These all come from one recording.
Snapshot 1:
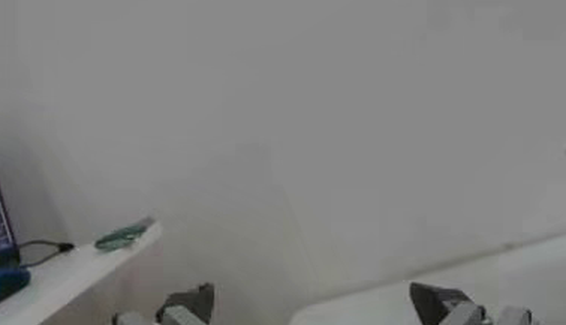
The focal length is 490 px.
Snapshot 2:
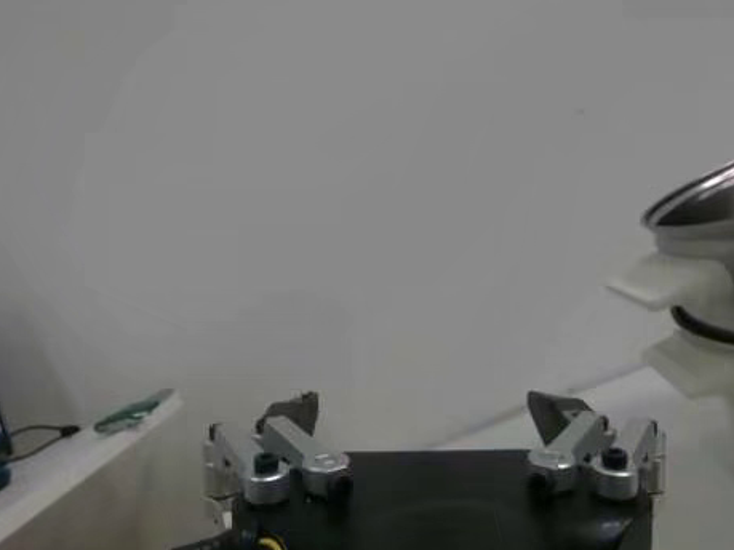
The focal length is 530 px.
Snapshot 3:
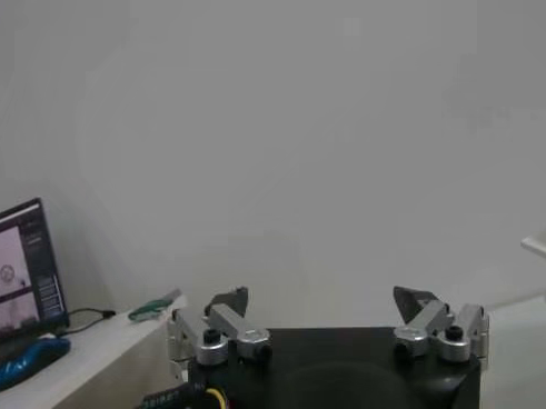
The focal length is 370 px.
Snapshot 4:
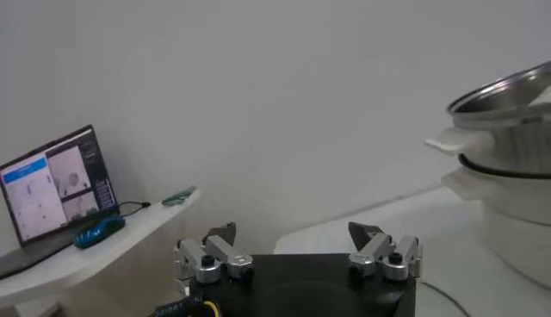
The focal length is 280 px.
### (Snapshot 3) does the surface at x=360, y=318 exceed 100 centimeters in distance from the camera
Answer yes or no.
no

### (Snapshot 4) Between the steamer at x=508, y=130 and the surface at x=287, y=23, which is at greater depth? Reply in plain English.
The surface at x=287, y=23.

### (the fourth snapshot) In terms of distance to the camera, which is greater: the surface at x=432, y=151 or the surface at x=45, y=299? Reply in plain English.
The surface at x=45, y=299 is deeper.

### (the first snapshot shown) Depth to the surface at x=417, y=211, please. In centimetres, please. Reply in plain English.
Roughly 70.5 centimeters from the viewpoint.

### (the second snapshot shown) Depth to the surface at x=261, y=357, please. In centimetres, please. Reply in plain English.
72.6 centimeters.

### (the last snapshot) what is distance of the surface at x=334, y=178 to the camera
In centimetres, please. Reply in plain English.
Depth: 72.1 centimeters.

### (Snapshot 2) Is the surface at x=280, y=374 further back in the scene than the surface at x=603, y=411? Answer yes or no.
yes

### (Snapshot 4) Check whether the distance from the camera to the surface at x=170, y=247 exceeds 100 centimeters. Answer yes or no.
no

